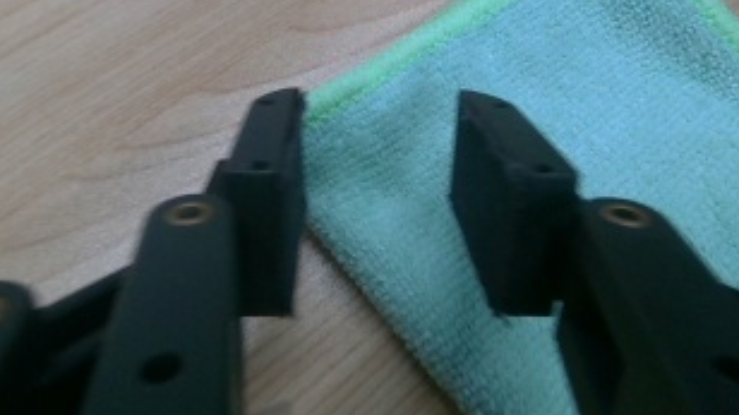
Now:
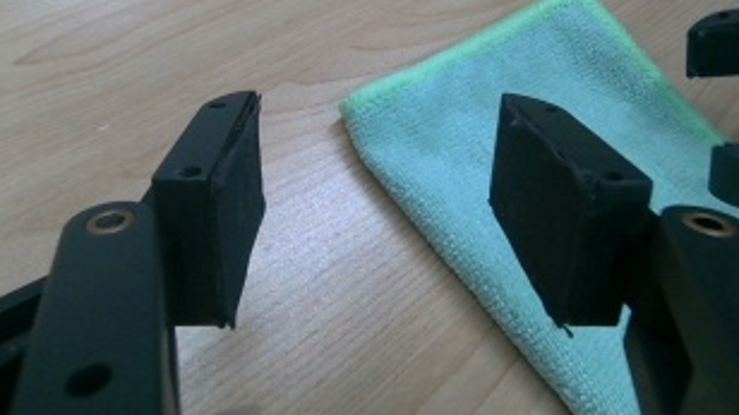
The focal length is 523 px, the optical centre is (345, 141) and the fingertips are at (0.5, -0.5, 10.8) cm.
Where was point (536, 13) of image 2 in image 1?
out of view
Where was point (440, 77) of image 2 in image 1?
[410, 74]
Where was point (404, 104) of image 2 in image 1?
[354, 123]
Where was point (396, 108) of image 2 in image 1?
[343, 131]
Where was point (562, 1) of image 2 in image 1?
out of view
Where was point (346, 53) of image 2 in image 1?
[283, 39]
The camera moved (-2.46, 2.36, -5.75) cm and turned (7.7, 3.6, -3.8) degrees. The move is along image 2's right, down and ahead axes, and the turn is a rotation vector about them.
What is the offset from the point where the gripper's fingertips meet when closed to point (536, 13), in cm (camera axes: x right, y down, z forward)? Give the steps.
Match in image 1: out of view, so can't triangulate
Depth ~ 20.4 cm
Right of the camera = (x - centre x) * depth / focal length = (536 - 345) * 20.4 / 523 = 7.5 cm
Down from the camera = (y - centre y) * depth / focal length = (13 - 141) * 20.4 / 523 = -5.0 cm
Offset = (right, down, depth) - fingertips = (7.5, -5.0, 20.4) - (0.5, -0.5, 10.8) = (7.0, -4.5, 9.6) cm
Between the fingers? no
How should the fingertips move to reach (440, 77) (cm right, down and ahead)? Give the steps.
Match in image 1: (410, 74)
Lens distortion: small
Corrected for the turn = (410, 74) rotated by (-7.7, -3.6, 3.8) degrees = (378, 148)
Parallax in y = 148 - 77 = 71 px
Pixels from centre = 148 - 141 = 7 px
Depth = (focal length * move down - pixels from centre * move ahead) / parallax = (523 * 2.36 - 7 * (-5.75)) / 71 = (1234.28 - (-40.25)) / 71 = 1274.53 / 71 = 18.0 cm
Right of the camera = (x - centre x) * depth / focal length = (440 - 345) * 18.0 / 523 = 3.3 cm
Down from the camera = (y - centre y) * depth / focal length = (77 - 141) * 18.0 / 523 = -2.2 cm
Offset = (right, down, depth) - fingertips = (3.3, -2.2, 18.0) - (0.5, -0.5, 10.8) = (2.8, -1.7, 7.2) cm
Between the fingers? no
